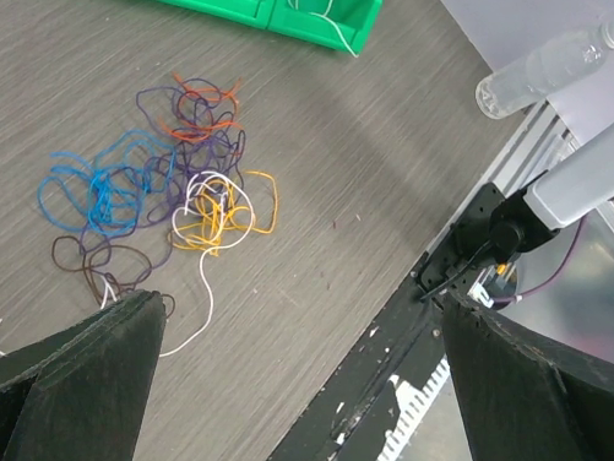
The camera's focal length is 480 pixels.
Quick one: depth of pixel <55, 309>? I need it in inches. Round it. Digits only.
17
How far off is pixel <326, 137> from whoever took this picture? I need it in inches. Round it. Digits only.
23
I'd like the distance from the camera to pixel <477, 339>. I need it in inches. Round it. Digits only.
5
